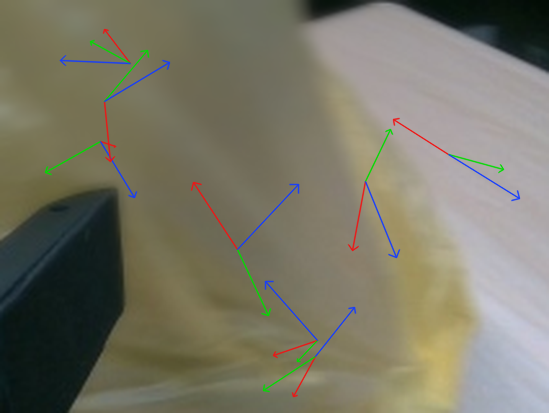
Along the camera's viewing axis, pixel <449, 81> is 54cm out.
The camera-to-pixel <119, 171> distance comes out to 11cm.
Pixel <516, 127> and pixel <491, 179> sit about 8cm from each other.
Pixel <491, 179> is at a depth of 42cm.
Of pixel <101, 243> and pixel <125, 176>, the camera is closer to pixel <101, 243>.
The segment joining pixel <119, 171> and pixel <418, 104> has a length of 45cm.
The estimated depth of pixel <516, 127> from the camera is 47cm.
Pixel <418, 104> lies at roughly 52cm from the camera.
